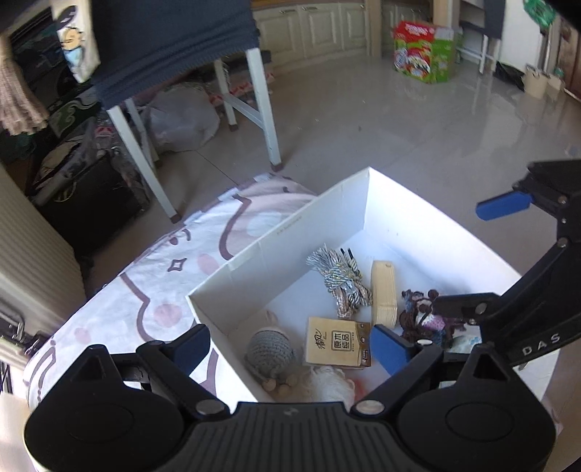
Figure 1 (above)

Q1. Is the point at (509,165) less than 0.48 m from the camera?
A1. No

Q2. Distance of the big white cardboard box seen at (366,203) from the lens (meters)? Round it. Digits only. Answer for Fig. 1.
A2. 0.36

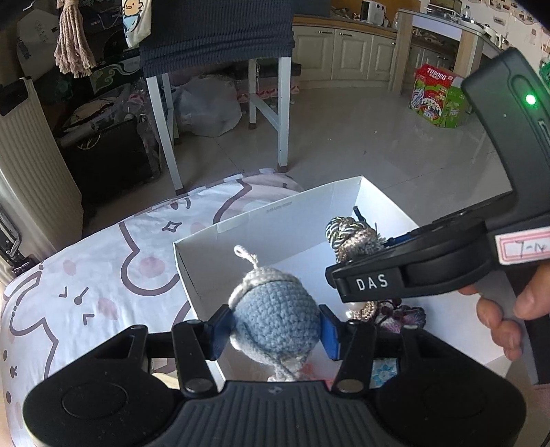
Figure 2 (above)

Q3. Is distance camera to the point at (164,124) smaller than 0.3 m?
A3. No

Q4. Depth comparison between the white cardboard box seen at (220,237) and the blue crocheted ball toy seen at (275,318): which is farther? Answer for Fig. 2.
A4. white cardboard box

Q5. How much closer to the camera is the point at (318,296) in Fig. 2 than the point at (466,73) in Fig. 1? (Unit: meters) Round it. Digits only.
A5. 0.93

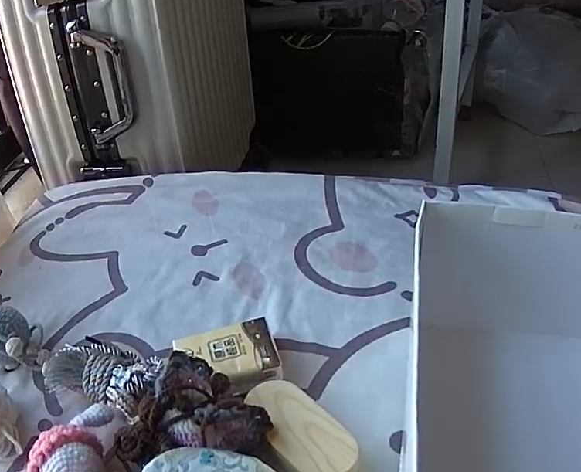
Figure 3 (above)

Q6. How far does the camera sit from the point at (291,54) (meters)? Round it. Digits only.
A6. 0.94

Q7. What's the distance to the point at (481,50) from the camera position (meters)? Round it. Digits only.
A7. 1.10

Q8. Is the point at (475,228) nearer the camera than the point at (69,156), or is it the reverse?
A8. point at (475,228)

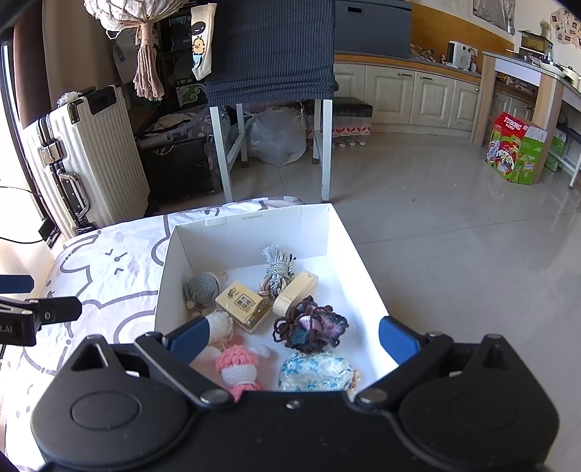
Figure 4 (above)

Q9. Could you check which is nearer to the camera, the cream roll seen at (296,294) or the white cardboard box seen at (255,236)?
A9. cream roll

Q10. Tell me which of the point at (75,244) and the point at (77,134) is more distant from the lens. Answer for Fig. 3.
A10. point at (77,134)

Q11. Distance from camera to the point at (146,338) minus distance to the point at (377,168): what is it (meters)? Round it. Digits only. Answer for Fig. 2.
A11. -0.75

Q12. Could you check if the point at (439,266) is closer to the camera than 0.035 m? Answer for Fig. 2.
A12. No

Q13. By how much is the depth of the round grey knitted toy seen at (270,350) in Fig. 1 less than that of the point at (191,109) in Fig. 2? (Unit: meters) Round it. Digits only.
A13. 0.59

